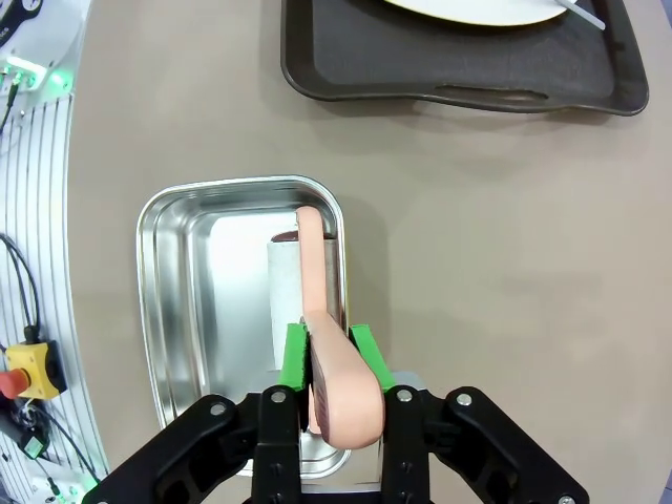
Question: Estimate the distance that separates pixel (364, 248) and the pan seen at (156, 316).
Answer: It's about 14.5 cm.

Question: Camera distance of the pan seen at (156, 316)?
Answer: Maybe 22.1 cm.

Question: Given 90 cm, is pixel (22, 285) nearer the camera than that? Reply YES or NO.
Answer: YES.

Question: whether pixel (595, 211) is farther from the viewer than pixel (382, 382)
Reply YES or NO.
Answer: YES.

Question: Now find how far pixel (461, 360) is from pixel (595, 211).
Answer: It comes to 15.4 cm.

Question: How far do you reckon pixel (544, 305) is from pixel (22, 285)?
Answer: Roughly 66.6 cm.

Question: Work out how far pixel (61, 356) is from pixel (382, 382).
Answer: Around 54.7 cm, point to point.

